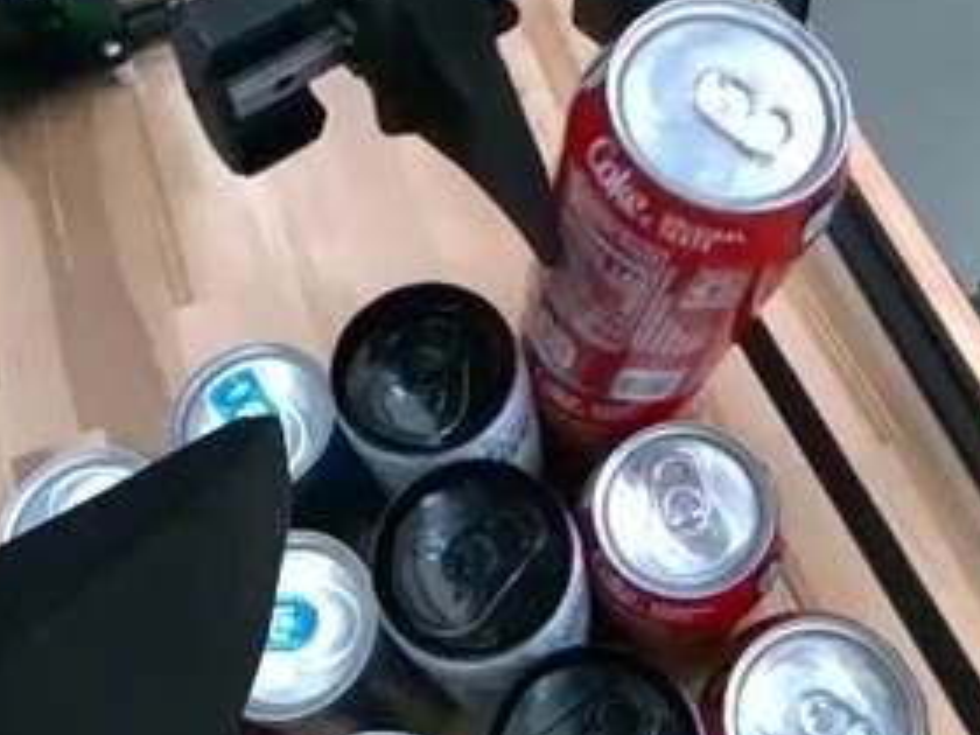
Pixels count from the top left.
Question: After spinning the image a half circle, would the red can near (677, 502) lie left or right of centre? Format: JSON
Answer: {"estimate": "left"}

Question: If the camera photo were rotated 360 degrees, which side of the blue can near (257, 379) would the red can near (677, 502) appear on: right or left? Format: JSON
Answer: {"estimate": "right"}

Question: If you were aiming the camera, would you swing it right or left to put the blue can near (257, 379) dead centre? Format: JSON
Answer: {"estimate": "left"}

